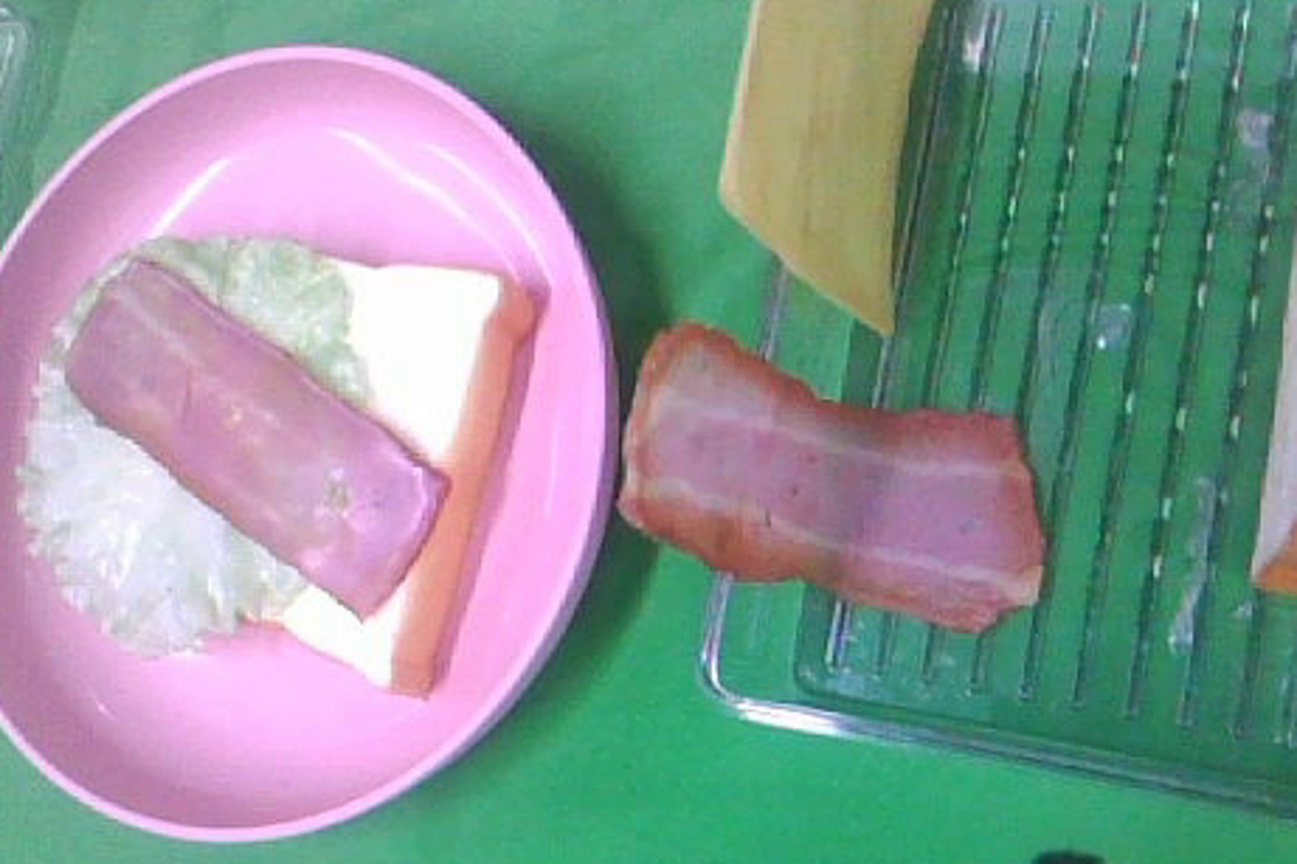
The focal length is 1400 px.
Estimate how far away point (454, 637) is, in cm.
36.6
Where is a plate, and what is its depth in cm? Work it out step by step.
Location: (344, 150)
Edge pixels: (274, 49), (274, 837)
Apparent size = 837 - 49 = 788 px
True size ≈ 21.4 cm
Depth = focal length * true size / apparent size = 1400 * 21.4 / 788 = 38.0 cm
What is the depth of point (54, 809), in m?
0.415
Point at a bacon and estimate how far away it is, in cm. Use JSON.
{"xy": [758, 474], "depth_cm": 29.6}
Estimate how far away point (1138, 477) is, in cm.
31.2
